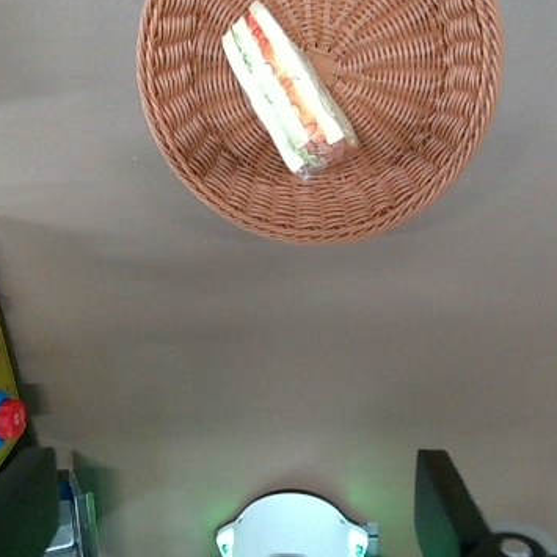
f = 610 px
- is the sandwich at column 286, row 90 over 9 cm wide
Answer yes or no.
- no
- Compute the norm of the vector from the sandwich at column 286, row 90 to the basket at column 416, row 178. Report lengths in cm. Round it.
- 15 cm
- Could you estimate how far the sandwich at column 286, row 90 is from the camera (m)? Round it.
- 0.46 m
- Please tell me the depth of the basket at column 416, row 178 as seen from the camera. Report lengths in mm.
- 542 mm
